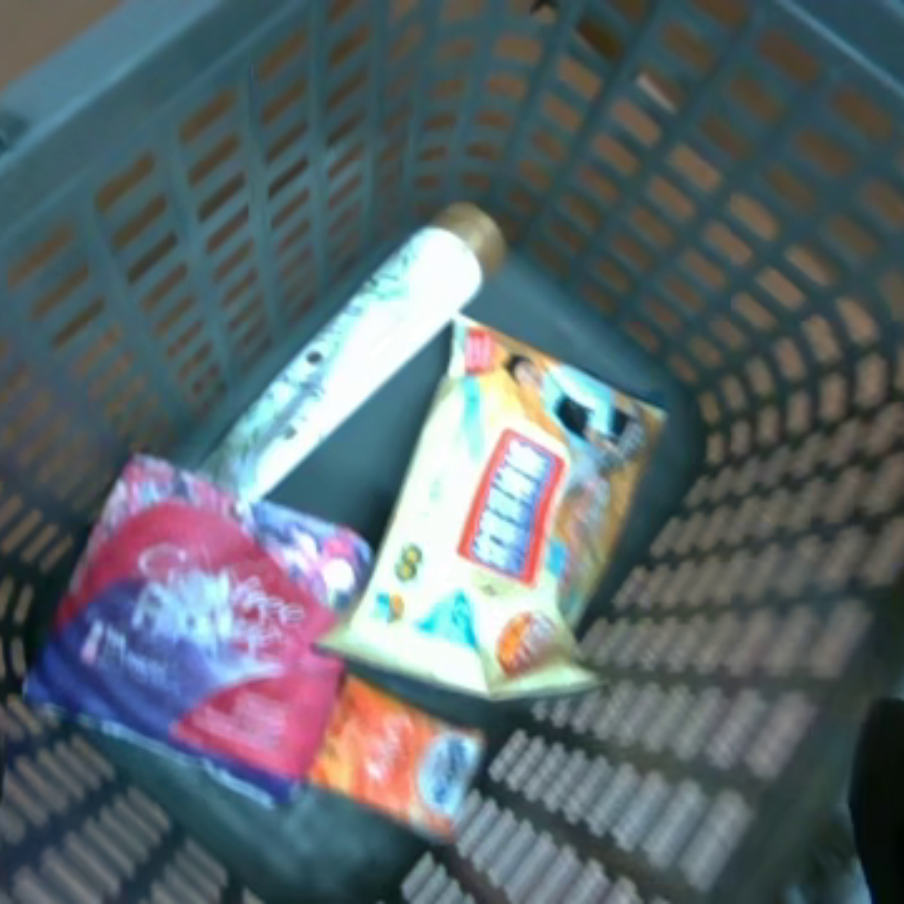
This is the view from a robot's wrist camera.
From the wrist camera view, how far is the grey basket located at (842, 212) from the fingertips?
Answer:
~335 mm
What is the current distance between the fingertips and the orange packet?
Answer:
~310 mm
